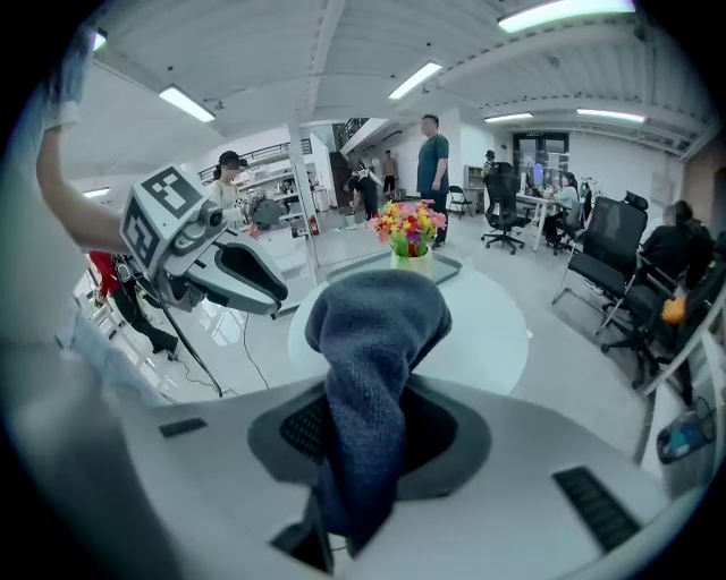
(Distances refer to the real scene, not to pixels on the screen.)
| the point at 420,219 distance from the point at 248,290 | 11.1 inches |
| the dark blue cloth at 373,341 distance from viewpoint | 2.9 inches |
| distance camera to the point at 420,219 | 11.2 inches |
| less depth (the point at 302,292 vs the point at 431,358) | the point at 431,358 |
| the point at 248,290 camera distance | 6.1 inches |
